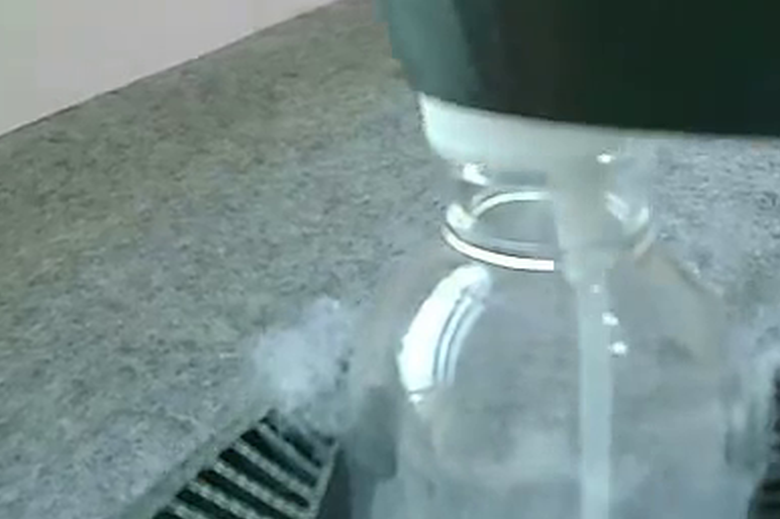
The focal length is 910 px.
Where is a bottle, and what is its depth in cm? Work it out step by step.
Location: (508, 370)
Edge pixels: (352, 429), (764, 429)
Span in the image = 764 - 352 = 412 px
True span ≈ 4.8 cm
Depth = focal length × true span / span in the image = 910 × 4.8 / 412 = 10.6 cm
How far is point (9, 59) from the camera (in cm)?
47.7
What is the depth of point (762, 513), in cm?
9.6
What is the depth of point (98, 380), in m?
0.324
